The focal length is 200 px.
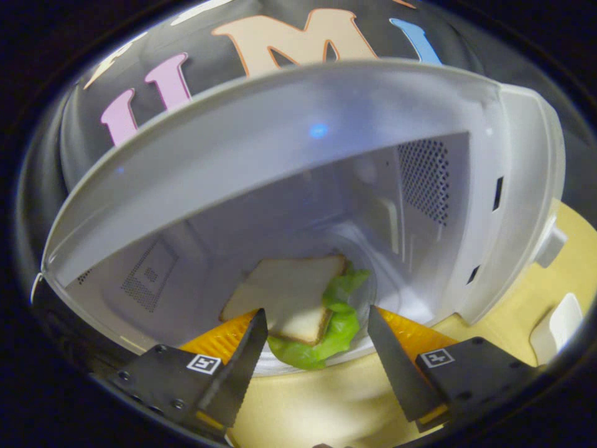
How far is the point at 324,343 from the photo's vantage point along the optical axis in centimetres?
12.3

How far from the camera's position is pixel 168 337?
0.152 m

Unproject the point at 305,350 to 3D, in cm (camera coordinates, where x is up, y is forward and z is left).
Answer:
(-10.6, 12.1, -0.3)

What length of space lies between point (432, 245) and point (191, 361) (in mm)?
164

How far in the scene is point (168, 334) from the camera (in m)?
0.156

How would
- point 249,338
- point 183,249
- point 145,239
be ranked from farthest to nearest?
point 183,249, point 145,239, point 249,338

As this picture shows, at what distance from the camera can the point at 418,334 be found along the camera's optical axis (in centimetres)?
7.8

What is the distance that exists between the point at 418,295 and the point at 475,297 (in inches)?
2.36

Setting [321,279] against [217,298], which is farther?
[217,298]

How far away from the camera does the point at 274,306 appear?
15.9 centimetres

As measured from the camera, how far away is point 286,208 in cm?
35.7

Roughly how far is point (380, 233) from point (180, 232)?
32.7 centimetres

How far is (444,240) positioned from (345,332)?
0.104m

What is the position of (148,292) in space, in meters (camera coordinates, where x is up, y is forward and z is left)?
(-0.090, 0.176, 0.183)

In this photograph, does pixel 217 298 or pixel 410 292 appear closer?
pixel 410 292

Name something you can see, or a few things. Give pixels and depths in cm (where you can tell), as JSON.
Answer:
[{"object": "sandwich", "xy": [295, 295], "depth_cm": 16.4}, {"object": "microwave", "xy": [512, 186]}]

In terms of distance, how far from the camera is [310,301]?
15.2cm

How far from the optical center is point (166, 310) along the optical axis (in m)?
0.184
